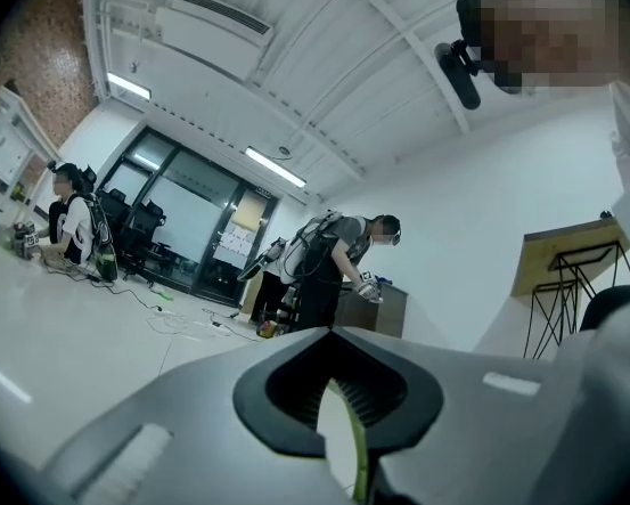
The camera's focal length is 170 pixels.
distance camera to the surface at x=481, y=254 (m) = 1.1
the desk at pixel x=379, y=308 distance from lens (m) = 1.2
